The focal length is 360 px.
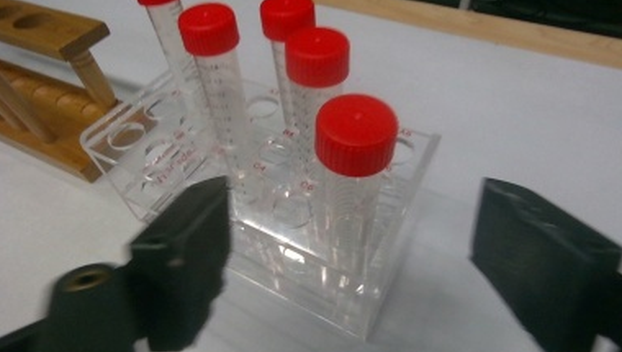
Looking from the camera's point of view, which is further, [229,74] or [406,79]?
[406,79]

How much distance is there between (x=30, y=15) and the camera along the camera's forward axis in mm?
234

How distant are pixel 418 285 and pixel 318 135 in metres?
0.134

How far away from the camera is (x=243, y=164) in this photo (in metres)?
0.161

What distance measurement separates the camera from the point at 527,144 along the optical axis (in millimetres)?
250

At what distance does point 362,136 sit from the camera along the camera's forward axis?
8.4 centimetres

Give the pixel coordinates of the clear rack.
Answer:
(315,261)

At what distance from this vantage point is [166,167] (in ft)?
0.541

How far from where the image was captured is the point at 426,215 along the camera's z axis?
218mm

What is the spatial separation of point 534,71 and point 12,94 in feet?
1.287

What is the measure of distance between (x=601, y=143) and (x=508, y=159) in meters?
0.070

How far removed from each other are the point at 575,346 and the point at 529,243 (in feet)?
0.067

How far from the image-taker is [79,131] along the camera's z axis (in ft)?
0.867

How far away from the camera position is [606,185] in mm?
222

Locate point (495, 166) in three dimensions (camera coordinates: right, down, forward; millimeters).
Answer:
(125, -7, 239)

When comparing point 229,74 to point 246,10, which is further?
point 246,10

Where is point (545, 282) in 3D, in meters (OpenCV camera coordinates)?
(0.047, 0.021, 0.069)

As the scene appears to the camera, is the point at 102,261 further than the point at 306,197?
Yes
